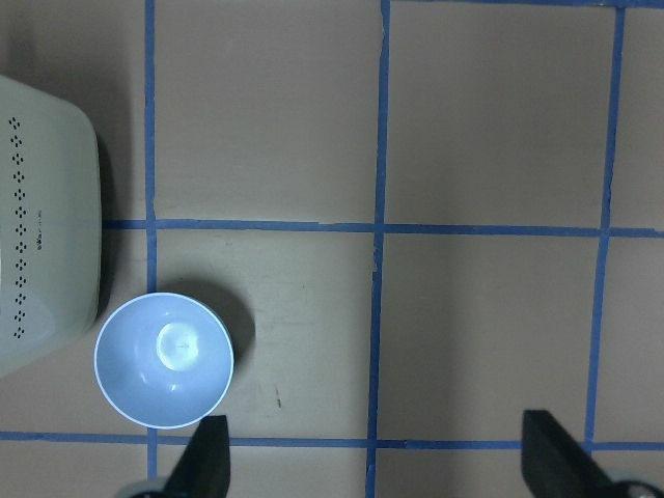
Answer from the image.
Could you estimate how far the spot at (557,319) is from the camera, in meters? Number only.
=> 0.518
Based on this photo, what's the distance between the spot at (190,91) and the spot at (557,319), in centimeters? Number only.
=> 45.5
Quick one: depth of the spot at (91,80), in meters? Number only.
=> 0.491
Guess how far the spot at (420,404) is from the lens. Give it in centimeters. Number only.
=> 52.5
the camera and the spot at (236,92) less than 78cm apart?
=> yes
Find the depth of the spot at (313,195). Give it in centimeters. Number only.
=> 50.4
